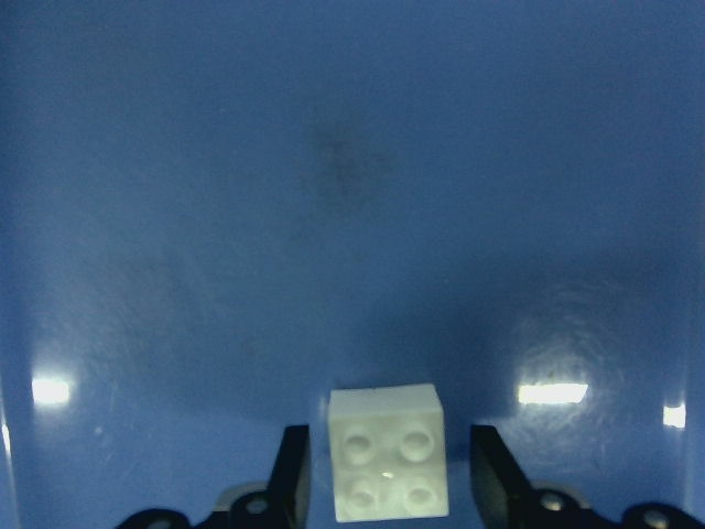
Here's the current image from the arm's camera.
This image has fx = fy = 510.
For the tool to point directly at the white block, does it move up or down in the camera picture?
That's a move up.
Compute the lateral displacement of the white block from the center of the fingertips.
Roughly 0.004 metres to the left for the white block.
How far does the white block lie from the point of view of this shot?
Its depth is about 0.141 metres.
